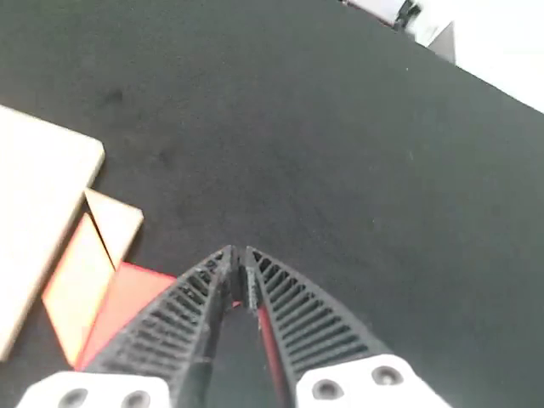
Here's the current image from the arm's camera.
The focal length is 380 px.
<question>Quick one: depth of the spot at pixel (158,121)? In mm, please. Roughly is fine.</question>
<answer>About 259 millimeters.</answer>
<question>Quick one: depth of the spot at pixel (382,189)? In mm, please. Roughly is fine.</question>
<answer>About 302 millimeters.</answer>
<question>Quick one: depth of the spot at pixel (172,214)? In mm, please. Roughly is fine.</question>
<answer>About 235 millimeters.</answer>
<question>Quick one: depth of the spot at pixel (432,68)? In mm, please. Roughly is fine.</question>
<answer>About 394 millimeters.</answer>
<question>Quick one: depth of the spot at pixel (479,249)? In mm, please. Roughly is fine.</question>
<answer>About 311 millimeters.</answer>
